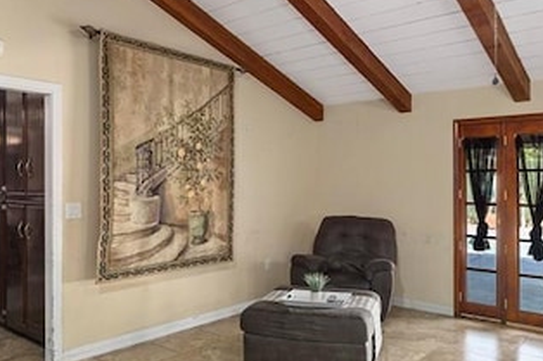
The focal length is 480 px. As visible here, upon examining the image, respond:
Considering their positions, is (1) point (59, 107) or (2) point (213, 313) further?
(2) point (213, 313)

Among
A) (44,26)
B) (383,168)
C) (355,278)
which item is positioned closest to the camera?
(44,26)

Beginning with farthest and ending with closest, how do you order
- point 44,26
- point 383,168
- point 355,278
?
point 383,168 > point 355,278 > point 44,26

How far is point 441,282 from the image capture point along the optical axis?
506cm

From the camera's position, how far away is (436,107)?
16.6ft

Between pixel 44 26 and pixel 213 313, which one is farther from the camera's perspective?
pixel 213 313

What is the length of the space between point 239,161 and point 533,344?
3273mm

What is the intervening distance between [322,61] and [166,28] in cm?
159

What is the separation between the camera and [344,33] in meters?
4.22

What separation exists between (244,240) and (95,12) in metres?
2.67

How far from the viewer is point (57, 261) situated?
373 cm

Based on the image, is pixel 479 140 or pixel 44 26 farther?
pixel 479 140

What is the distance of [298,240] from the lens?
5.91 m

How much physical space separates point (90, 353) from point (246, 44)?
3.20 metres

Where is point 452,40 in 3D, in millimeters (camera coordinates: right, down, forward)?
(1585, -1226, 4100)

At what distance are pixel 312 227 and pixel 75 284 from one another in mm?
3068

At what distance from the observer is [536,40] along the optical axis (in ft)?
12.7

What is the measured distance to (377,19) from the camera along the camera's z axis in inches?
160

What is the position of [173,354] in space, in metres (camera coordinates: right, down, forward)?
(-0.78, 1.41, 3.91)

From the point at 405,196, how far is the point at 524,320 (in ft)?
5.57

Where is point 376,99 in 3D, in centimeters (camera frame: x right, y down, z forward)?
(123, -95, 549)

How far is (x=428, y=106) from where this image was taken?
202 inches

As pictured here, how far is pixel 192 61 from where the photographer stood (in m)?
4.52
